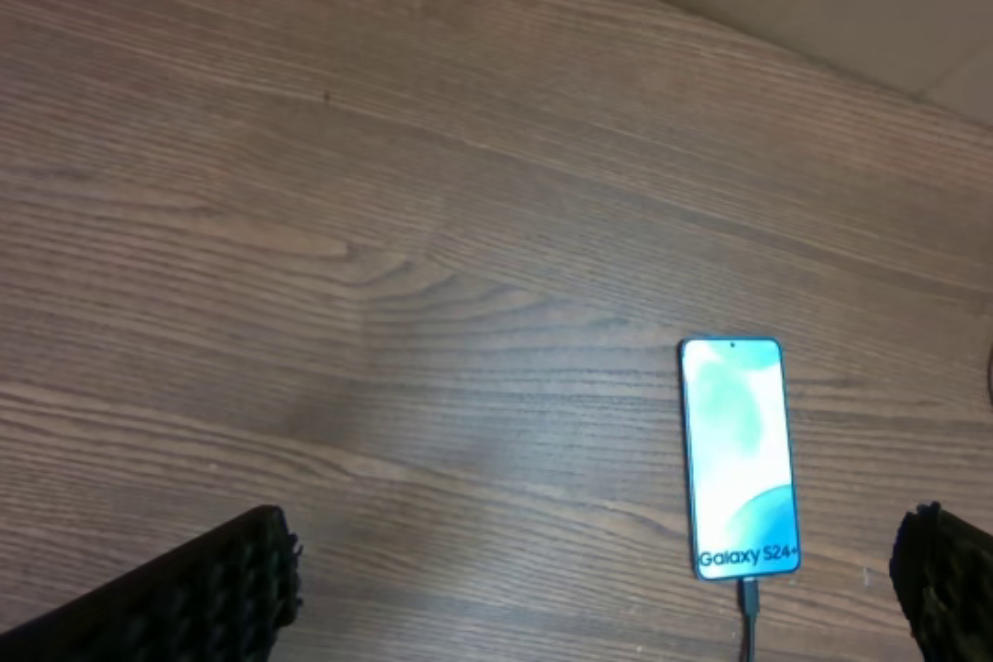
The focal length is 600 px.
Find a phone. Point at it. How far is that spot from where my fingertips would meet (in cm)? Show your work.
Where the fingertips would meet: at (577, 542), depth ≈ 9.5 cm
Phone: at (744, 526), depth ≈ 39.5 cm
Forward = object depth - fingertip depth = 39.5 - 9.5 = 30.0 cm
Right of the fingertips ≈ 10.6 cm
Down from the fingertips ≈ 9.5 cm
Straight-line distance = sqrt(forward^2 + right^2 + down^2) = sqrt(30.0^2 + 10.6^2 + 9.5^2) = 33.2 cm
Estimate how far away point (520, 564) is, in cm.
36.4
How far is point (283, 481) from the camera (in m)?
0.34
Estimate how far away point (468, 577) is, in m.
0.36
